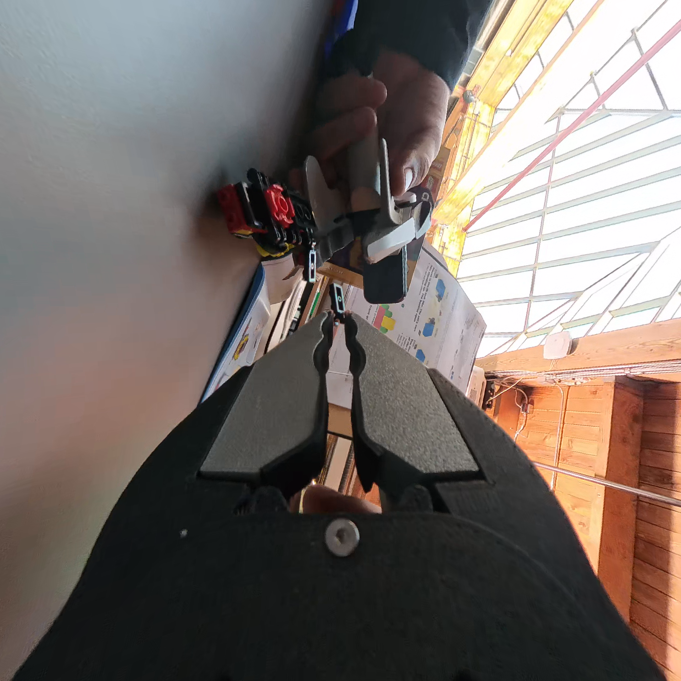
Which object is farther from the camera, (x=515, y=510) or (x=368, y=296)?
(x=368, y=296)

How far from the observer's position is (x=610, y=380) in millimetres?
2367

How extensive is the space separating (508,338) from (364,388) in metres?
5.522

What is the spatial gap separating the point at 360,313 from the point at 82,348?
13.93 inches

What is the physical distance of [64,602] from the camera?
0.105 meters

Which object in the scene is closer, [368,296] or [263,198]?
[263,198]

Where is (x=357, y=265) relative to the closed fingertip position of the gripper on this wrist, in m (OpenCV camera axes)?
(0.020, -0.073, 0.175)

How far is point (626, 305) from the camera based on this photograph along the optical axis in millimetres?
3696

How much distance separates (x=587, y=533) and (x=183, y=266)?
337.3cm

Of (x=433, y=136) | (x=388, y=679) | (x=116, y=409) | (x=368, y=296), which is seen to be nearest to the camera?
(x=388, y=679)

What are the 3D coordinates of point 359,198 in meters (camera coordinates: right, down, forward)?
(0.013, -0.094, 0.188)

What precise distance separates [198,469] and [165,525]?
1.2 centimetres

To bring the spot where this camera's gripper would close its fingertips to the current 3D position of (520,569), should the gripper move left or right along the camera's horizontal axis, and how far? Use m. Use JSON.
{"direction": "right", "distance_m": 0.030}

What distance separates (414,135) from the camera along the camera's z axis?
0.200 m

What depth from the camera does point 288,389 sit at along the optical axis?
86 millimetres

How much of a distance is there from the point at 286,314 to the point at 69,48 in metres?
0.425

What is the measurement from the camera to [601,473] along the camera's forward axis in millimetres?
2160

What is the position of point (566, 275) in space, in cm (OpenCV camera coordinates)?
(353.3, -101.3, 447.2)

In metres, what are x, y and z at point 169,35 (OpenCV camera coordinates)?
(-0.039, -0.070, 0.065)

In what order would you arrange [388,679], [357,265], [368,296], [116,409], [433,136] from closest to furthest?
[388,679] → [116,409] → [433,136] → [368,296] → [357,265]

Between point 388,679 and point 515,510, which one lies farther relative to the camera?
point 515,510

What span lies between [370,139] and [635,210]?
5.776 m

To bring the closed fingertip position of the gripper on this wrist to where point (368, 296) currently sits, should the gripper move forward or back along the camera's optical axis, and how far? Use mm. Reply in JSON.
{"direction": "forward", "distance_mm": 151}

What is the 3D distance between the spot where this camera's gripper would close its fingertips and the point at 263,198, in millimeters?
65

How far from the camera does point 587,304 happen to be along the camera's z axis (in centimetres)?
410.5

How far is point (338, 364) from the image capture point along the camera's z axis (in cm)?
39.2

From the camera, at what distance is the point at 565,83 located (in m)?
3.938
